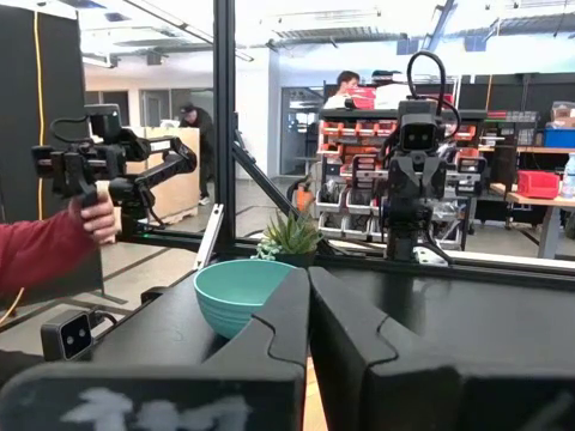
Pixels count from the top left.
Would you say pixel (19, 211) lies more than 300 cm from where the camera is?
Answer:
Nope.
Let me know whether pixel (222, 226) is farther from the camera than 59 cm.
Answer:
Yep.
Which of pixel (332, 286) and pixel (518, 105) is at the greater distance from the camera?
Answer:
Pixel (518, 105).
From where the camera is, is pixel (334, 132) the more distant one compared to pixel (90, 381)?
Answer:
Yep.
Could you work out the distance between pixel (79, 89) and pixel (332, 286)?
Answer:
271 cm.
distance camera pixel (79, 89)
Answer:
233 cm.
